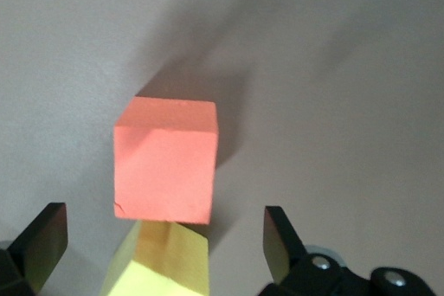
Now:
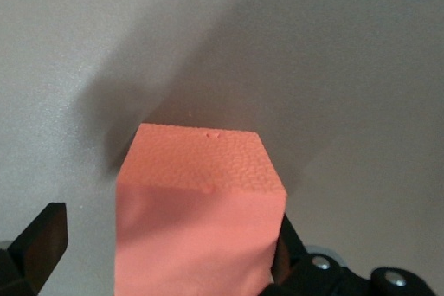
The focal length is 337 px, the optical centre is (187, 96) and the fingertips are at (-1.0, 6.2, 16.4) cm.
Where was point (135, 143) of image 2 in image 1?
[129, 107]
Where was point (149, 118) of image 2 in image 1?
[140, 93]
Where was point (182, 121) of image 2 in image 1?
[162, 95]
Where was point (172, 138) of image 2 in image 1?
[154, 104]
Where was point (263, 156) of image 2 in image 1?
[212, 114]
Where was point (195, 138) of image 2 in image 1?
[169, 105]
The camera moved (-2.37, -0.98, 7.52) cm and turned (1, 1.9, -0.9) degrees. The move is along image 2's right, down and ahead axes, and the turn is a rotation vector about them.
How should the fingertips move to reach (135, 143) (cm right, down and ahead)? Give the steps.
Same point in image 1: (129, 107)
Lens distortion: small
Corrected for the turn = (129, 107) rotated by (-1, -1.9, 0.9) degrees = (117, 112)
Disparity in y = 112 - 143 = -31 px
Pixels from centre = 112 - 96 = 16 px
Depth = (focal length * move down - pixels from centre * move ahead) / disparity = (337 * (-0.98) - 16 * 7.52) / (-31) = (-330.26 - 120.32) / (-31) = -450.58 / (-31) = 14.5 cm
Right of the camera = (x - centre x) * depth / focal length = (135 - 187) * 14.5 / 337 = -2.2 cm
Down from the camera = (y - centre y) * depth / focal length = (143 - 96) * 14.5 / 337 = 2.0 cm
From the fingertips = (right, down, depth) - fingertips = (-2.2, 2.0, 14.5) - (-1.0, 6.2, 16.4) = (-1.2, -4.2, -1.9) cm
Would closing now pinch that exact spot? no
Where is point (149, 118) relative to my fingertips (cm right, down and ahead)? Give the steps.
Same point in image 1: (140, 93)
Lens distortion: small
Corrected for the turn = (140, 93) rotated by (-1, -1.9, 0.9) degrees = (129, 98)
Disparity in x = 129 - 149 = -20 px
Pixels from centre = 129 - 187 = -58 px
Depth = (focal length * move right - pixels from centre * move ahead) / disparity = (337 * (-2.37) - (-58) * 7.52) / (-20) = (-798.69 - (-436.16)) / (-20) = -362.53 / (-20) = 18.1 cm
Right of the camera = (x - centre x) * depth / focal length = (149 - 187) * 18.1 / 337 = -2.0 cm
Down from the camera = (y - centre y) * depth / focal length = (118 - 96) * 18.1 / 337 = 1.2 cm
From the fingertips = (right, down, depth) - fingertips = (-2.0, 1.2, 18.1) - (-1.0, 6.2, 16.4) = (-1.0, -5.0, 1.7) cm
Would closing now pinch that exact spot? no
